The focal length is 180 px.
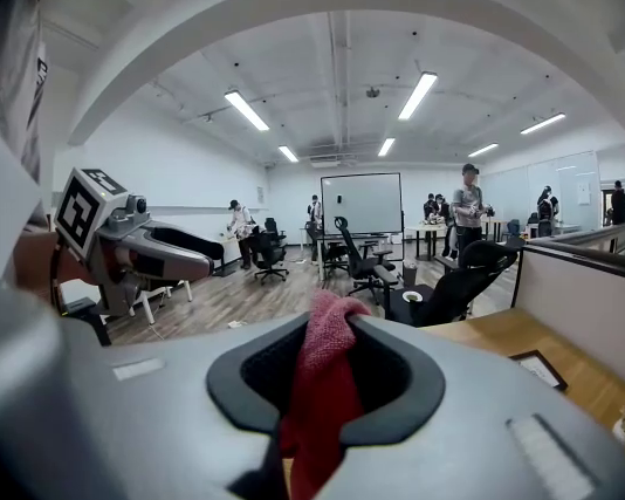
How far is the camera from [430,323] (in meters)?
0.93

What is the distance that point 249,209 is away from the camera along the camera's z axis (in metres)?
5.50

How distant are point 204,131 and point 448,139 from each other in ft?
23.45

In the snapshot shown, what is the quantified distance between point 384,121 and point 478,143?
3.94 metres

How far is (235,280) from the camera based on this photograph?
349.6 cm

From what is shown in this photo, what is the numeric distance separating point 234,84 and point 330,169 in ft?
13.31

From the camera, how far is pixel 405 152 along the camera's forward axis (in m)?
4.80

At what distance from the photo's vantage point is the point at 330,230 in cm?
269.8

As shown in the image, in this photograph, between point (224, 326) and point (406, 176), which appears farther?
point (406, 176)

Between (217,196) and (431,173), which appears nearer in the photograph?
(217,196)

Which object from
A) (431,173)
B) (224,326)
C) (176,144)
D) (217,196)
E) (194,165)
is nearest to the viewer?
(224,326)

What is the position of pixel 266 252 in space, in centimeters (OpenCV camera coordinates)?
(-80.6, 4.6, 307.3)

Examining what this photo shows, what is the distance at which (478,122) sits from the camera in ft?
9.31

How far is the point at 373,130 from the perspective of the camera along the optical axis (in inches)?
162.76

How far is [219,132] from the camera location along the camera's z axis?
3576 millimetres

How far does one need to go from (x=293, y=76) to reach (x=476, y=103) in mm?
4150

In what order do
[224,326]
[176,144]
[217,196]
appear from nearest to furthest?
[224,326]
[176,144]
[217,196]

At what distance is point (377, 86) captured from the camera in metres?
1.83

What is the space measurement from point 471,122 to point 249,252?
6.85m

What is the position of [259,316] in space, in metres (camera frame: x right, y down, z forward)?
(-0.676, 0.844, 2.178)

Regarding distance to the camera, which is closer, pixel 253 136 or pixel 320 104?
pixel 320 104

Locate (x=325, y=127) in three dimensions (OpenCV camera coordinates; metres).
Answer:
(0.293, -3.194, 3.963)

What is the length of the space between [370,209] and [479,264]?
205.4cm
